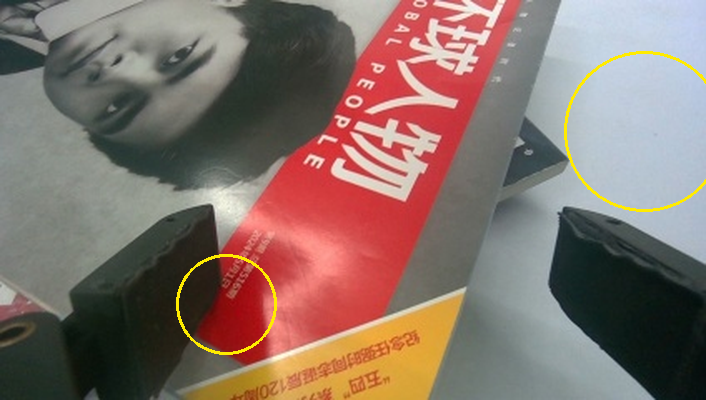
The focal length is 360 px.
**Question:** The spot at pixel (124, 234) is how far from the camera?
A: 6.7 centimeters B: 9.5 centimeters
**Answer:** B

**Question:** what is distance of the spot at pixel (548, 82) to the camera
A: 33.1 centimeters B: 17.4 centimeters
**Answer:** B

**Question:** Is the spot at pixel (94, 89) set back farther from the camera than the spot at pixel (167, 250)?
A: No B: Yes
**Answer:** B

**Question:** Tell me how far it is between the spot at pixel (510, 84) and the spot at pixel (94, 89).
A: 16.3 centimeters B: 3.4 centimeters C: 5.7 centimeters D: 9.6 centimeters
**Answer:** A

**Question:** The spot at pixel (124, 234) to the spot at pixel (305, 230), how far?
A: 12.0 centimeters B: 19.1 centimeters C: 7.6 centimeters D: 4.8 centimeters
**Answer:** D

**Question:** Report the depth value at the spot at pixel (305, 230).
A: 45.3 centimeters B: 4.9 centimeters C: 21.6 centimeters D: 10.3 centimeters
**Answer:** D

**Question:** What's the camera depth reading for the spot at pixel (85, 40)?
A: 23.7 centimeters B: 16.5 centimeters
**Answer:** B

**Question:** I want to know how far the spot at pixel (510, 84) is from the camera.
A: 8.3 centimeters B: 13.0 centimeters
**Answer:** B

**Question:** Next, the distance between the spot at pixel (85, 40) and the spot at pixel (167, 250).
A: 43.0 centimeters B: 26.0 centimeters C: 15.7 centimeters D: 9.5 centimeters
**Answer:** C

